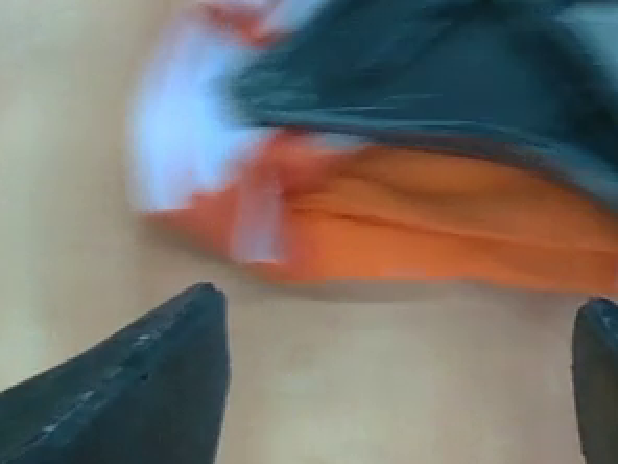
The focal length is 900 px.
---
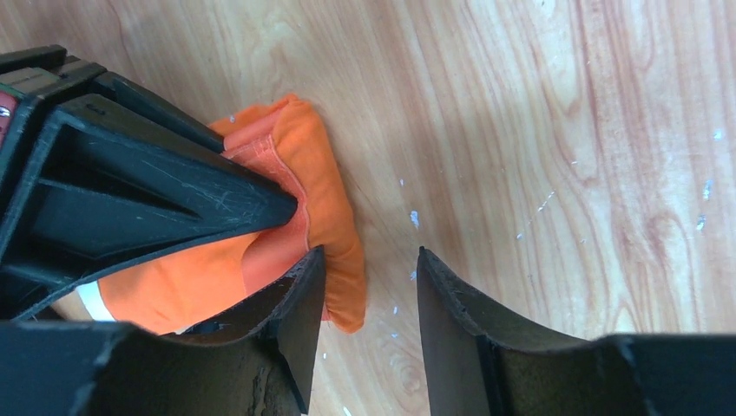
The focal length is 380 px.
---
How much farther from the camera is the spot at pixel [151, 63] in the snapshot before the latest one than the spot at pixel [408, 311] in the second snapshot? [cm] 9.7 centimetres.
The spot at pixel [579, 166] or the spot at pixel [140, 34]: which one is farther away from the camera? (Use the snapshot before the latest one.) The spot at pixel [140, 34].
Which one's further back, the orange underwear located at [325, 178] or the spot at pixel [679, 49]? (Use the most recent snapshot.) The orange underwear located at [325, 178].
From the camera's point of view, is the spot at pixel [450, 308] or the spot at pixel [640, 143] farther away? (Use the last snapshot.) The spot at pixel [640, 143].
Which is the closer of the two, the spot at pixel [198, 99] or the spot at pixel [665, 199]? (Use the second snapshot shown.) The spot at pixel [665, 199].
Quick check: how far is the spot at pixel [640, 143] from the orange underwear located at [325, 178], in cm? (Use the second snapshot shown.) 10.6 centimetres.
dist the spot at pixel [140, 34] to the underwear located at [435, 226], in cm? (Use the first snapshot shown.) 10.2 centimetres.
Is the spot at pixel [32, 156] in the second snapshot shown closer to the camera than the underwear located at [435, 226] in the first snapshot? Yes.
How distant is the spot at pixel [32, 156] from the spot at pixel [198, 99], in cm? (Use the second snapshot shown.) 8.1 centimetres.
